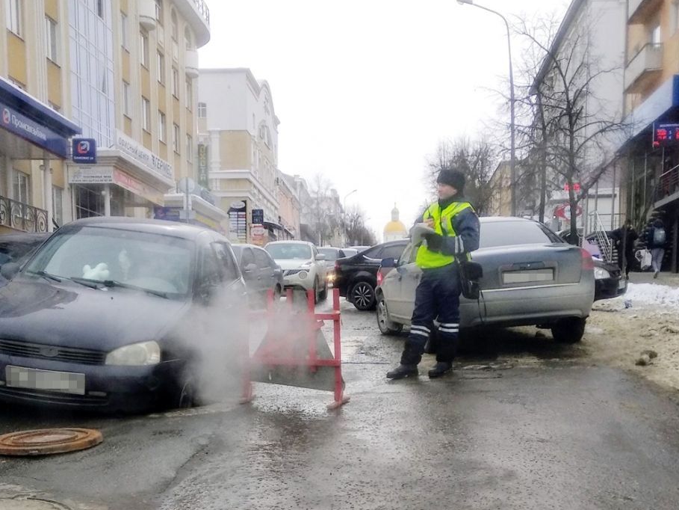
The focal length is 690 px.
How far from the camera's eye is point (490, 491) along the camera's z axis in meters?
3.40

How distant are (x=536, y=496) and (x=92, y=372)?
302 centimetres

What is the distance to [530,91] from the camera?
21.4 m

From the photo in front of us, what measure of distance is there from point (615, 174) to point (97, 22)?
2261 centimetres

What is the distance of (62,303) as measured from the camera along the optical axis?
525 cm

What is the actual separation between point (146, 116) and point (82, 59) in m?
8.28

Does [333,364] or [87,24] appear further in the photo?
[87,24]

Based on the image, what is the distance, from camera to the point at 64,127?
20839mm

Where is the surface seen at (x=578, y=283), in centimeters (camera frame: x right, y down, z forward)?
(259, 31, 758)

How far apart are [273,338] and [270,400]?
52cm

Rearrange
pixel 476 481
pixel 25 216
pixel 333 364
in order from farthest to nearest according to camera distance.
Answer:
pixel 25 216 > pixel 333 364 > pixel 476 481

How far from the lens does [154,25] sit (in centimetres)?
3384

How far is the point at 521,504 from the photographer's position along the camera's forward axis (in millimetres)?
3227

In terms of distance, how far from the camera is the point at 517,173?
24932 mm

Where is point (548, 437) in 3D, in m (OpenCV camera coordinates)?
(1.33, 1.15, 4.43)

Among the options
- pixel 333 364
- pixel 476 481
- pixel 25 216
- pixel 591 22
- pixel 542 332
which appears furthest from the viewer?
pixel 591 22

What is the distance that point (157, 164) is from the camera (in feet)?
103

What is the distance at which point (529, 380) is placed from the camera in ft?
20.8

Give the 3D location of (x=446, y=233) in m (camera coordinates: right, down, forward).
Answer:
(1.00, -0.20, 6.51)

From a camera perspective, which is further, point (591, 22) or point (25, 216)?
point (591, 22)

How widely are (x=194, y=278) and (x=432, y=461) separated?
113 inches

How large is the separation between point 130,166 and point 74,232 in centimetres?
2082

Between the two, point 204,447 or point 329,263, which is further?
point 329,263
